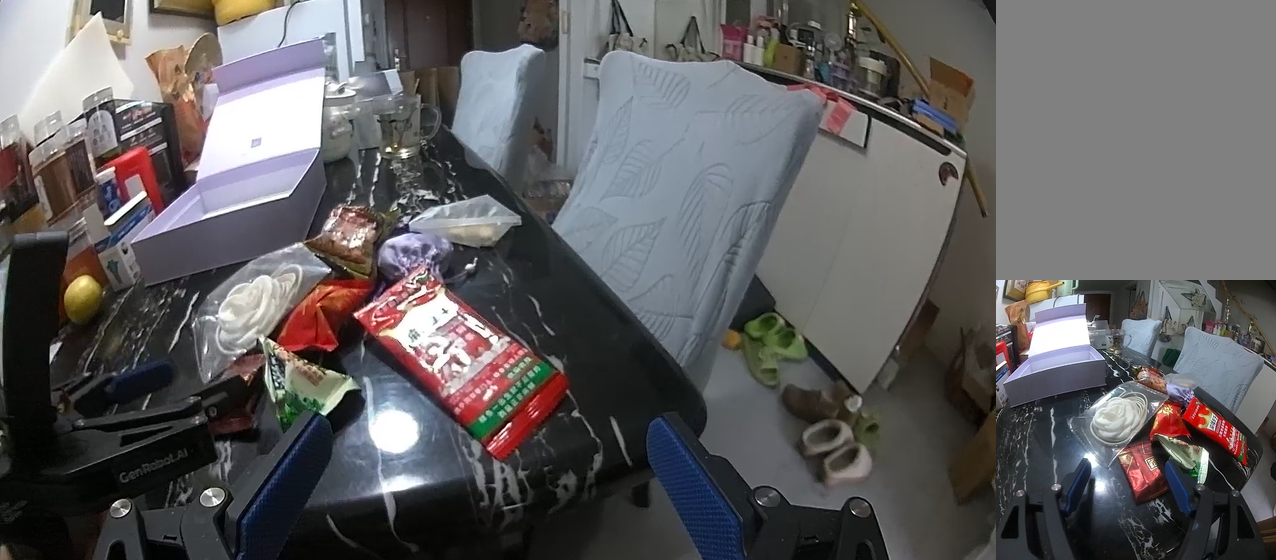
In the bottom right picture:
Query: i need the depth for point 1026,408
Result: approximately 0.187 m
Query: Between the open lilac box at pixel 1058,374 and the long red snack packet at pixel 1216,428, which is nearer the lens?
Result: the long red snack packet
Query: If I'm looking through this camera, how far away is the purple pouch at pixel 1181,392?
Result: approximately 0.219 m
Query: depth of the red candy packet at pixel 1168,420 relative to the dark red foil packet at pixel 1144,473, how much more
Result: approximately 0.044 m
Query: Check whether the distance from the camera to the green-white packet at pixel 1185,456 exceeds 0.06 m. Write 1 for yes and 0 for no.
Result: 1
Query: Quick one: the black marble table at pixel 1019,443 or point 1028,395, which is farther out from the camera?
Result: point 1028,395
